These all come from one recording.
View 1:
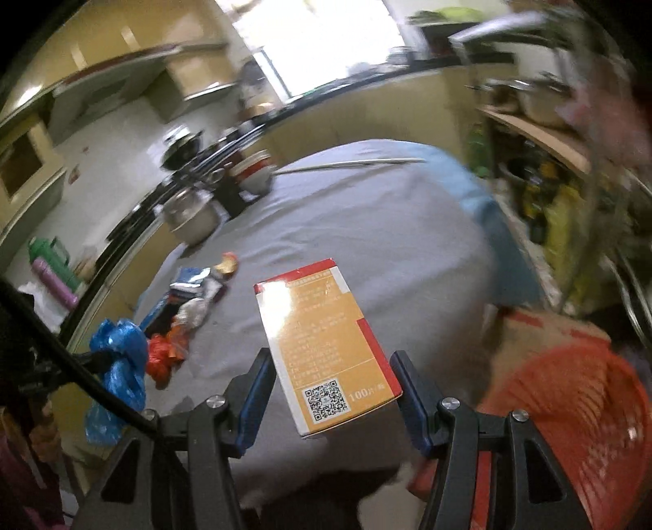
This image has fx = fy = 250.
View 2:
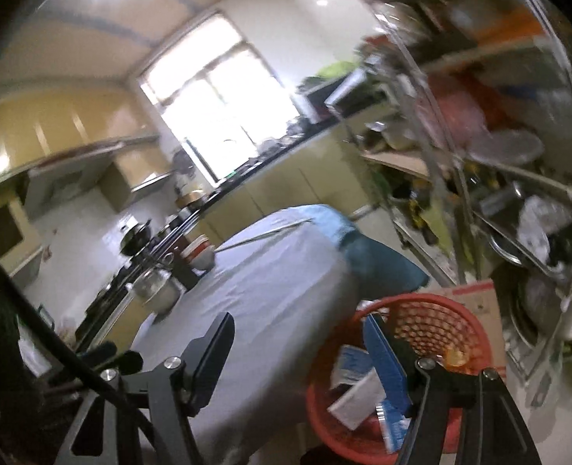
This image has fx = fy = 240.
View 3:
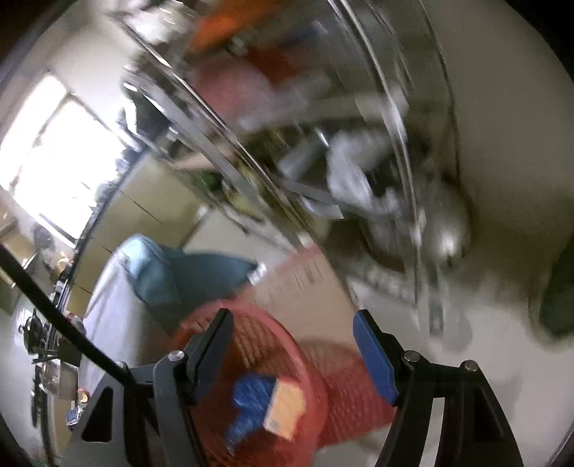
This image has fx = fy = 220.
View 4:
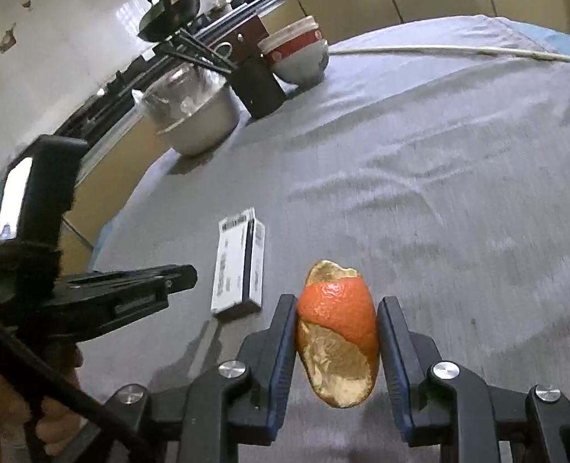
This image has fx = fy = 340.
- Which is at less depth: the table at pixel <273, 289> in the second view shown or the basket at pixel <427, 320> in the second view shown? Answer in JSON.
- {"answer": "basket"}
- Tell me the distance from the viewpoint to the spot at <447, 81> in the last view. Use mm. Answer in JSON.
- {"answer_mm": 366}
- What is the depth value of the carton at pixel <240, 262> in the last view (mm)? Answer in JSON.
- {"answer_mm": 321}
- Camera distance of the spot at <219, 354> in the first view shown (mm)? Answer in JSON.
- {"answer_mm": 295}
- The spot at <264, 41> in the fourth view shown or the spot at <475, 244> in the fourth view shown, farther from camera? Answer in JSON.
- {"answer": "spot at <264, 41> in the fourth view shown"}
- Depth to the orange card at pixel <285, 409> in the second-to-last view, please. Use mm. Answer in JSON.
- {"answer_mm": 230}
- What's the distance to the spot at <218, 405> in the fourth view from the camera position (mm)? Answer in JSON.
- {"answer_mm": 70}
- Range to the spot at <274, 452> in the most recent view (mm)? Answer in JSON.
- {"answer_mm": 192}
